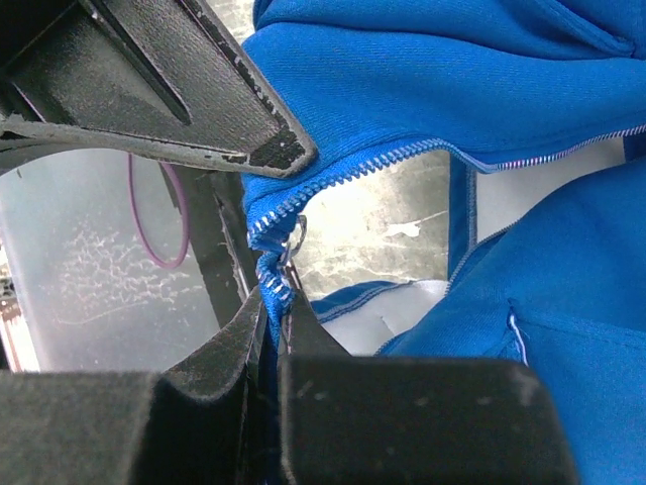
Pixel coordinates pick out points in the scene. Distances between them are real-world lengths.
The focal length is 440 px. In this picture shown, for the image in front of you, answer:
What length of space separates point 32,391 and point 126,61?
0.11 meters

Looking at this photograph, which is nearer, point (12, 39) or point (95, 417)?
point (95, 417)

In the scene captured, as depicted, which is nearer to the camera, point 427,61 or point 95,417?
point 95,417

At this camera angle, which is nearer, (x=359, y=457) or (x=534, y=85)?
(x=359, y=457)

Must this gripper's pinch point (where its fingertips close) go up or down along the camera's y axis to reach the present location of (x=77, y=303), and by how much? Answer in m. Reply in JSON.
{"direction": "down", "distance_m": 0.071}

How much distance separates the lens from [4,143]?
0.416 ft

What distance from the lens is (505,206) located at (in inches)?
14.73

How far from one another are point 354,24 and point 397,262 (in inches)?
11.93

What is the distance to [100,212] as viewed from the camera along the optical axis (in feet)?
1.91

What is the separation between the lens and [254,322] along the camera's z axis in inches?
4.06

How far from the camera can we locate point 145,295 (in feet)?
1.83

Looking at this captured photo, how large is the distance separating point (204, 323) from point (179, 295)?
0.05 metres

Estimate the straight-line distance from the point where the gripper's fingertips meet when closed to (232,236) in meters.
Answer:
0.35

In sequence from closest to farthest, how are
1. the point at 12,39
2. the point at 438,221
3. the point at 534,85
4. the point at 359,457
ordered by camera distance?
the point at 359,457
the point at 12,39
the point at 534,85
the point at 438,221

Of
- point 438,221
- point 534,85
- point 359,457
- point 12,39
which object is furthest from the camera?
point 438,221

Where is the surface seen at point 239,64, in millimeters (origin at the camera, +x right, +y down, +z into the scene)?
(-23, -48, 118)

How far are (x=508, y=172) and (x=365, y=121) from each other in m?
0.28

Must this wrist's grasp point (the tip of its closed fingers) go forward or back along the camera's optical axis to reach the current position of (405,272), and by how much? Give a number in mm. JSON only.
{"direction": "forward", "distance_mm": 267}

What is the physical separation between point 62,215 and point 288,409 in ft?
2.30

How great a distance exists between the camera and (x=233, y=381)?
0.06m

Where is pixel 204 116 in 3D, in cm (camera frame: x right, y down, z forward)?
(-3.3, -3.5, 12.1)

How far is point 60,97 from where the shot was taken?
4.69 inches

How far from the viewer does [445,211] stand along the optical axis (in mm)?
396

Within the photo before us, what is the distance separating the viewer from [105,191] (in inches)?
22.60

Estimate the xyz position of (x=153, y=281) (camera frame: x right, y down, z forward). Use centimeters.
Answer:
(-21.6, 5.0, 54.8)

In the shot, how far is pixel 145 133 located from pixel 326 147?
0.05 meters

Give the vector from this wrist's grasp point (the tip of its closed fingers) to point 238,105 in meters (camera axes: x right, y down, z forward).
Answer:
(-0.010, -0.056, -0.028)
